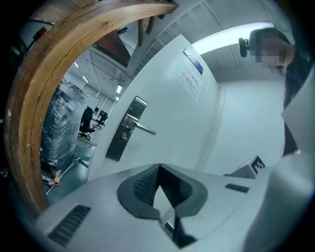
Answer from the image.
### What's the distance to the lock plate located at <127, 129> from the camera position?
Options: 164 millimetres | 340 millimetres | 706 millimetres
340 millimetres

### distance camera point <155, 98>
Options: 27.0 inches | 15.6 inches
15.6 inches

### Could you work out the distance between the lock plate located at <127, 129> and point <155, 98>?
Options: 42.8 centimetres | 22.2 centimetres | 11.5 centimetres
22.2 centimetres

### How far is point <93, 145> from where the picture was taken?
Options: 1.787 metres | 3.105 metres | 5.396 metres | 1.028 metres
1.787 metres

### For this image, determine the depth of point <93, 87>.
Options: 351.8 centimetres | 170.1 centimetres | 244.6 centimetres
351.8 centimetres

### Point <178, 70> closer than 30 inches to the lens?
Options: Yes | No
Yes

